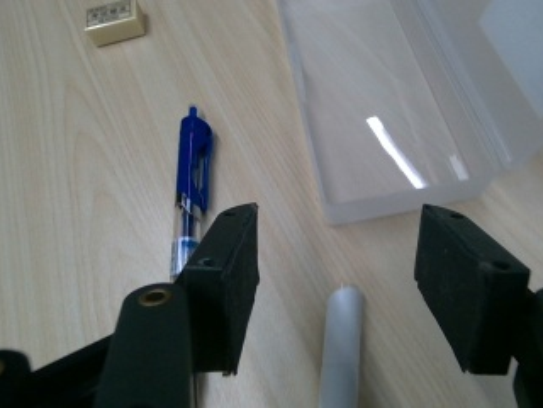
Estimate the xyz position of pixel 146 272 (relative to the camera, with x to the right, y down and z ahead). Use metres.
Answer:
(-0.053, 0.029, 0.162)

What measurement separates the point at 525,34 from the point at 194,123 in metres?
0.143

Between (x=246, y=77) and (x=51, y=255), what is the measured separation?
131 mm

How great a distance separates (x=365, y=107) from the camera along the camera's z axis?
185 mm

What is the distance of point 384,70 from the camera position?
0.195 m

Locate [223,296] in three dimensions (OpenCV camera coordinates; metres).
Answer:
(-0.009, 0.018, 0.072)

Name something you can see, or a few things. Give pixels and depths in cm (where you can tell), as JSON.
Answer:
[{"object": "grey stick", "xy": [341, 339], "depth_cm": 12.7}, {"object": "blue pen", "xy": [194, 170], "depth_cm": 17.2}, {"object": "clear box", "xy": [416, 128]}, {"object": "small eraser-like block", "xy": [116, 21], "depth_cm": 22.8}]

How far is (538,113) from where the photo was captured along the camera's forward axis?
0.122 metres

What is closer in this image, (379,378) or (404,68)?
(379,378)

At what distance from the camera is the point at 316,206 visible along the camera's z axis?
6.46 inches

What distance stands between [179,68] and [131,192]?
82 millimetres

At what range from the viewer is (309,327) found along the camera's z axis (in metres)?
0.141

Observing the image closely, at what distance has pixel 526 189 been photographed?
0.152 meters

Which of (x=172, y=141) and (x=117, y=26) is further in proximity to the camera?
(x=117, y=26)

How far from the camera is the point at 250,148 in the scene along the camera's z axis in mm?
184

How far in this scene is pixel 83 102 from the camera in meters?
0.217

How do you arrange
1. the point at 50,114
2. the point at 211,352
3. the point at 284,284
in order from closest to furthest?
the point at 211,352, the point at 284,284, the point at 50,114

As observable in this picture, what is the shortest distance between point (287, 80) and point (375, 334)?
0.137 metres
